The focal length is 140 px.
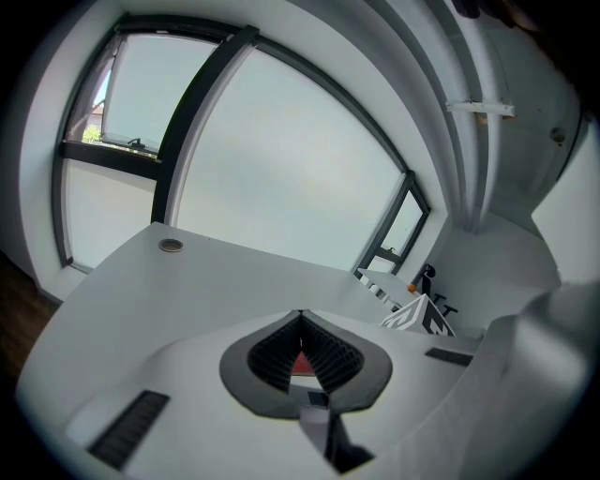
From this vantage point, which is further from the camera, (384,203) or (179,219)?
(384,203)

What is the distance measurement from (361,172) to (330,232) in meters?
0.524

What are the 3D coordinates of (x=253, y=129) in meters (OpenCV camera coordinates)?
(-0.240, -0.569, 0.599)

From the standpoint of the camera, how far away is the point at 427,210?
5.013 feet

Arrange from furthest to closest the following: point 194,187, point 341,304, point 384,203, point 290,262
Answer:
point 384,203 → point 194,187 → point 290,262 → point 341,304

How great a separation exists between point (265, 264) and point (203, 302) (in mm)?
237

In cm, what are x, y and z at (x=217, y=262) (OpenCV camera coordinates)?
(-21.5, 5.8, 33.3)

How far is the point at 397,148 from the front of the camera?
0.925 metres

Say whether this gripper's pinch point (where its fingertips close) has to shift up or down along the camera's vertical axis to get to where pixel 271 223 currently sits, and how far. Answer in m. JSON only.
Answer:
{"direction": "up", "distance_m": 0.158}

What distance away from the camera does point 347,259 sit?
1.323 metres

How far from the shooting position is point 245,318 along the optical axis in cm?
23.1

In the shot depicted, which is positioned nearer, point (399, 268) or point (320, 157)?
point (320, 157)

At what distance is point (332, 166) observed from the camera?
0.860 meters

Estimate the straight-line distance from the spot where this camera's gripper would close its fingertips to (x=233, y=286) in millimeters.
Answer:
246

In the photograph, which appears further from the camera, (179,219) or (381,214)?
(381,214)

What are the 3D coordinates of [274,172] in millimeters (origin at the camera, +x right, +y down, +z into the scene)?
(-146, -383, 739)

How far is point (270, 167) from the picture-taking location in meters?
0.720

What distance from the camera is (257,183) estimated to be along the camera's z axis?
2.392ft

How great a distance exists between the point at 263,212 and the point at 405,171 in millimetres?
1355

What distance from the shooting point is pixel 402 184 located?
1158mm

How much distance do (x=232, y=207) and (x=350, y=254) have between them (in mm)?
1077

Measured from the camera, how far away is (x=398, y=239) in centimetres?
158.1

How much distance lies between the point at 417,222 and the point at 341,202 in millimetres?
1477

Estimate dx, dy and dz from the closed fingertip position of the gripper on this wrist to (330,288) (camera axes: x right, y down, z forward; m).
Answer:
(0.099, 0.118, 0.375)

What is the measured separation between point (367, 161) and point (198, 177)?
1124 mm

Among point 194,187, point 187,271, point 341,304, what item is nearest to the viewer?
point 187,271

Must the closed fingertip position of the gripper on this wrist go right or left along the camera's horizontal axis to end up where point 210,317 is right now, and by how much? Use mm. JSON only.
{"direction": "left", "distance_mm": 159}
